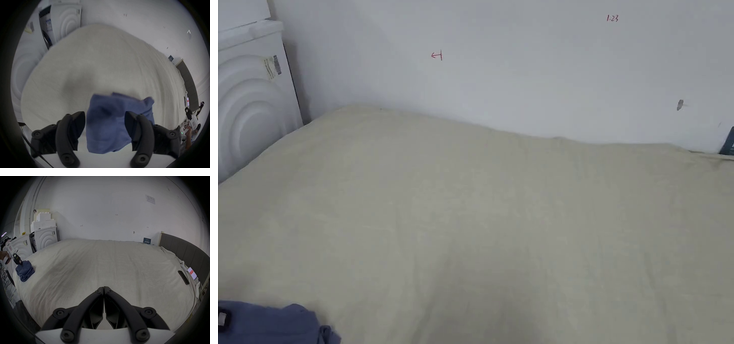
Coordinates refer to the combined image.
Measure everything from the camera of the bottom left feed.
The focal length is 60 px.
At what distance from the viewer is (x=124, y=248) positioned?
2.048 ft

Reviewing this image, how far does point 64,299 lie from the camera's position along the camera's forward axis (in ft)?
0.520

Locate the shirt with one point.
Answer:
[25,271]

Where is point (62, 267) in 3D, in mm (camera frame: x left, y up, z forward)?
(242, -43, 302)

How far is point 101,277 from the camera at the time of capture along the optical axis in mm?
267

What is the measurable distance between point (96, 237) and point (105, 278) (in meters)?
0.980

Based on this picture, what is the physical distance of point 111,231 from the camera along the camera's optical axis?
101.3cm

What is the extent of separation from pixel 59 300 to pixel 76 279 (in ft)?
0.387

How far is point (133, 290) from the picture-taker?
0.679 ft

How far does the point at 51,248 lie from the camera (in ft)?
1.934

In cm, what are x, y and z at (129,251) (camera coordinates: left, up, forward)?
(-23.5, 8.7, 55.5)

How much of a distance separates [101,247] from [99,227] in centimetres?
59.3

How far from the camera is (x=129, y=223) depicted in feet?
2.972

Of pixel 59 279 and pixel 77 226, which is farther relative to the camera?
pixel 77 226

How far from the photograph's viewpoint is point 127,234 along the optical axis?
3.309 ft

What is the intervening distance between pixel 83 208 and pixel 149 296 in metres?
1.402

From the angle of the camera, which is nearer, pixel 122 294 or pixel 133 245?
pixel 122 294

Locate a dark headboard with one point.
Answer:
(181, 248)

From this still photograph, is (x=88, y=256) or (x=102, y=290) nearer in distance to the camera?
(x=102, y=290)
